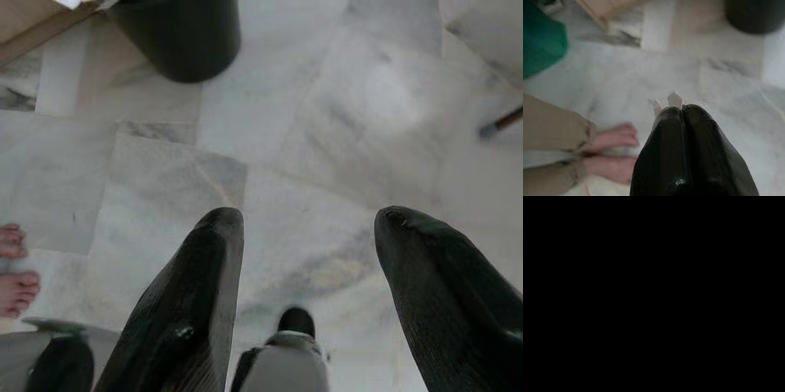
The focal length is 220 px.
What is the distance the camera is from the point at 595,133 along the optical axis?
685mm

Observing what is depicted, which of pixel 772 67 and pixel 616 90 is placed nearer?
pixel 772 67

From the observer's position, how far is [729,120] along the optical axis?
686 millimetres

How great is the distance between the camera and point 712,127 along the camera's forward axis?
70 mm

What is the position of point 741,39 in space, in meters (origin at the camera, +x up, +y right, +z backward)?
(0.217, 0.324, -0.773)

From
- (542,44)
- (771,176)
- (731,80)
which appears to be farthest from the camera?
(542,44)

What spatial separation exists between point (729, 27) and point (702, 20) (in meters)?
0.105

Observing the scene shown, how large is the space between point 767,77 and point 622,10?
1.941 feet

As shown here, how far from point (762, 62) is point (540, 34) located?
82.5 cm

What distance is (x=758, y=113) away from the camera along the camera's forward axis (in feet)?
2.202

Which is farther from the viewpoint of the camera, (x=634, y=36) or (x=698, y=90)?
(x=634, y=36)

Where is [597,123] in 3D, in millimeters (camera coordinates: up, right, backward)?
(-96, -213, -828)

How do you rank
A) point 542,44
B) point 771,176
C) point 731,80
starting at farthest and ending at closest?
point 542,44, point 731,80, point 771,176

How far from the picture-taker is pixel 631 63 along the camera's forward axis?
2.769 ft

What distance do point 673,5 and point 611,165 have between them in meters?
0.652

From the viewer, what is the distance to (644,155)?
2.59 inches

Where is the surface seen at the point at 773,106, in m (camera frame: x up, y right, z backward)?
(-0.029, 0.383, -0.667)

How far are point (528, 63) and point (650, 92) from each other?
1.699 ft

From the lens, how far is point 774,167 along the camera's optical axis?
0.623 m

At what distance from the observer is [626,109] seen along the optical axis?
2.643 feet

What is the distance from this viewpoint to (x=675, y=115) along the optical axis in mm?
78

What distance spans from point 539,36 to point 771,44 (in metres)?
0.858
